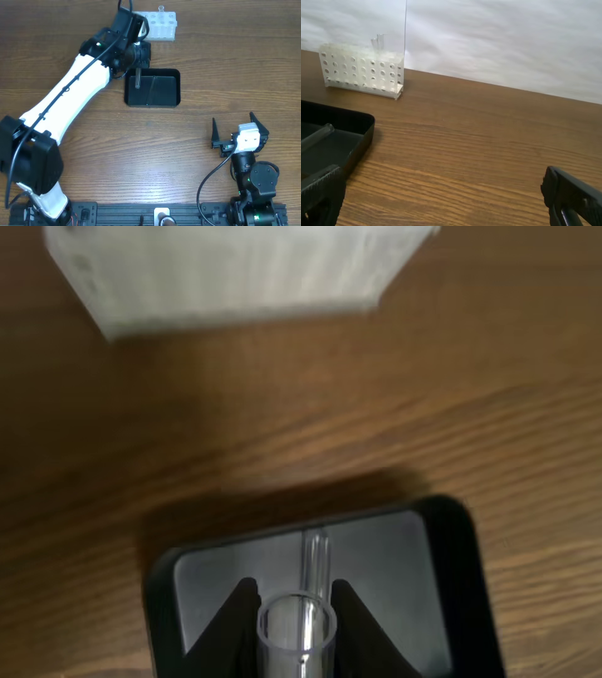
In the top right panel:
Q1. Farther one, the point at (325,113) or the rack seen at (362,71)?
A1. The rack seen at (362,71)

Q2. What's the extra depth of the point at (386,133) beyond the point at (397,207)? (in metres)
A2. 0.115 m

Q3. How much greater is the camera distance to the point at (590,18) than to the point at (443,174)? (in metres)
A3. 0.205 m

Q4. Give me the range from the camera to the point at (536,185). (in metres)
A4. 0.331 m

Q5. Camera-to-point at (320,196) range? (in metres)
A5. 0.079 m

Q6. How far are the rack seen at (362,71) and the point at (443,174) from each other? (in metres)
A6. 0.304 m

